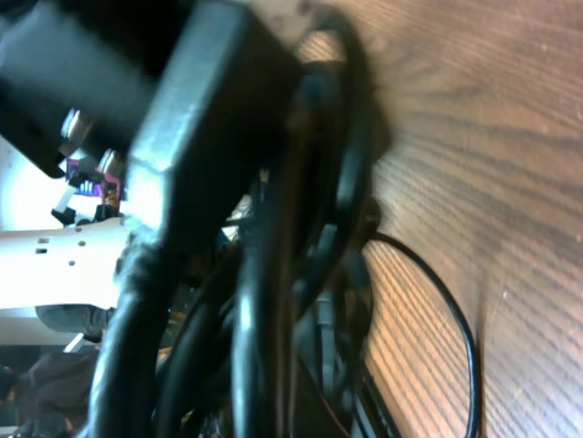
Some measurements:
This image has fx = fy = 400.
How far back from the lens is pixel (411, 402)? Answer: Pixel (411, 402) sits about 258 mm away.
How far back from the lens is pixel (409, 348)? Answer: Pixel (409, 348) sits about 265 mm away.
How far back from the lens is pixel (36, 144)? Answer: Pixel (36, 144) sits about 139 mm away.
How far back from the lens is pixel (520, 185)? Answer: Pixel (520, 185) sits about 208 mm away.
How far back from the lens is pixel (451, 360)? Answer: Pixel (451, 360) sits about 233 mm away.
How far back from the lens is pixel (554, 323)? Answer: Pixel (554, 323) sits about 185 mm away.
